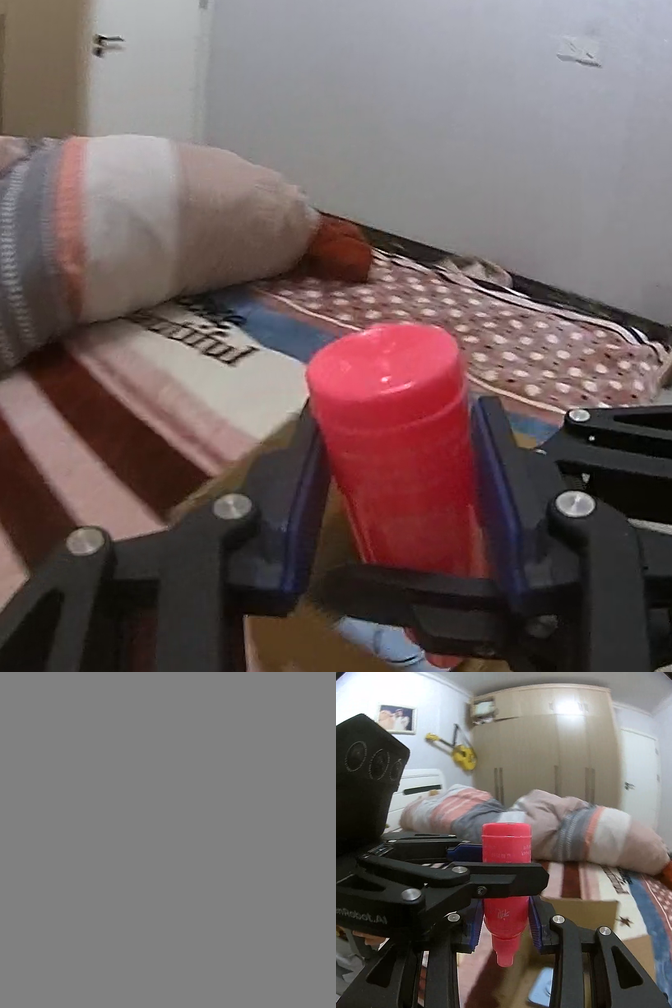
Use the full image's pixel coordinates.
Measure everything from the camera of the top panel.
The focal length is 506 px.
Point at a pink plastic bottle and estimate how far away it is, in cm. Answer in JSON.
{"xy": [401, 447], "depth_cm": 9.2}
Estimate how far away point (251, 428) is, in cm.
51.1
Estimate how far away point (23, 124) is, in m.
1.515
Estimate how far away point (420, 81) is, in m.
2.064
